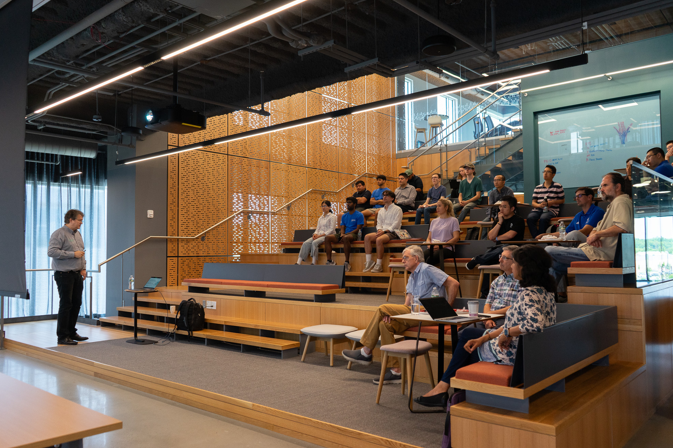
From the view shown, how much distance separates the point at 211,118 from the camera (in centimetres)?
999

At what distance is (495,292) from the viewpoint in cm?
398

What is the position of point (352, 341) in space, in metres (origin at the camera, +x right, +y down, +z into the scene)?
(0.19, 1.36, 5.58)

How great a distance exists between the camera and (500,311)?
3.74 meters

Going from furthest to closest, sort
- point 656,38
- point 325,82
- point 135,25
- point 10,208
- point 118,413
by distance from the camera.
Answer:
point 656,38 > point 325,82 > point 135,25 > point 118,413 > point 10,208

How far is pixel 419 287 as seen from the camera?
14.5ft

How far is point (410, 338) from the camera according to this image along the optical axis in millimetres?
4416

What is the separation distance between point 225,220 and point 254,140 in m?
2.01

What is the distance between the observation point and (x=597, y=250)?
4.31 meters

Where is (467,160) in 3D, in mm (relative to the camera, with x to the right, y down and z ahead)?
(3041, -1468, 11295)

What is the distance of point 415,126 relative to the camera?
44.6ft

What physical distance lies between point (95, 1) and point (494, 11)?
4.17 metres

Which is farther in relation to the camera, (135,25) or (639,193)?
(135,25)

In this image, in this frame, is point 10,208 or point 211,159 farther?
point 211,159

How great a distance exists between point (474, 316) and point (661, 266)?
2.46 meters

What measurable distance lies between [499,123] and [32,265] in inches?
396

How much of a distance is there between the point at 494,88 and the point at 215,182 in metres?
6.89

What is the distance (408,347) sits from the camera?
3808 millimetres

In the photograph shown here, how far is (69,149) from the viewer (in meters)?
8.94

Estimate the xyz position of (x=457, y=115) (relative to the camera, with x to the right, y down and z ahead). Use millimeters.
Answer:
(3036, -2721, 12241)

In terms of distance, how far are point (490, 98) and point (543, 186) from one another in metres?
5.18

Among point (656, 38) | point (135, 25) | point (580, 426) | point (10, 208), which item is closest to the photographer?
point (10, 208)
